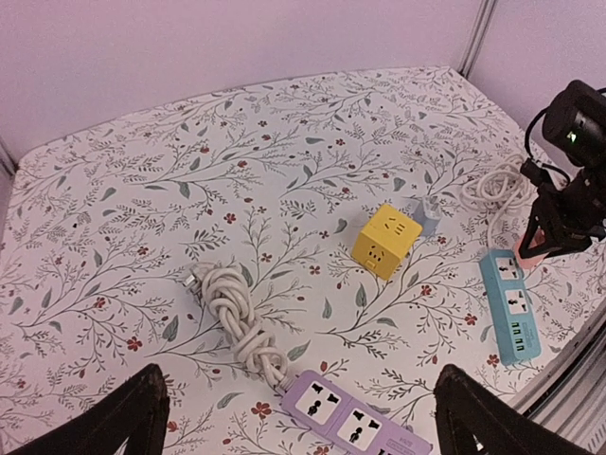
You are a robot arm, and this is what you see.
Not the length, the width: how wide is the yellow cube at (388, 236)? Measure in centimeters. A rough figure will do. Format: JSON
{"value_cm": 6}
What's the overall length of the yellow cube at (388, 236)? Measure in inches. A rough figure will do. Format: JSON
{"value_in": 3}
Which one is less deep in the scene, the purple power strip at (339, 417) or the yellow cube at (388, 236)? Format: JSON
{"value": "purple power strip"}
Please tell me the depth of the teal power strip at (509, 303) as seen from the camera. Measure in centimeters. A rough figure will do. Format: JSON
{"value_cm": 35}
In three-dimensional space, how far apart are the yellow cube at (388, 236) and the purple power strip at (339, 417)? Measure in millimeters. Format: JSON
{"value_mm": 204}
